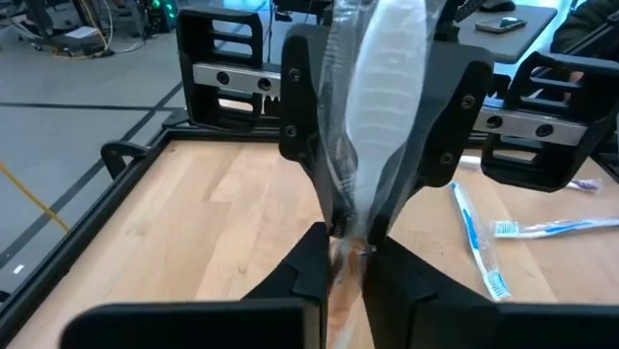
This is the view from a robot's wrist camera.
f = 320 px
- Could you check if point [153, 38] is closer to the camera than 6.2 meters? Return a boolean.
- True
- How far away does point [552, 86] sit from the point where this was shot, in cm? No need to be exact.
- I'd estimate 13 centimeters.
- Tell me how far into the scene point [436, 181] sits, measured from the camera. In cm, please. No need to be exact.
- That's 14 centimeters.
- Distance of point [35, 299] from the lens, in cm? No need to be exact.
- 32 centimeters, roughly.
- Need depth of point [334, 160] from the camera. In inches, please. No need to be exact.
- Approximately 3 inches.
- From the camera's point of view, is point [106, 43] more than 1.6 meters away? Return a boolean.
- True
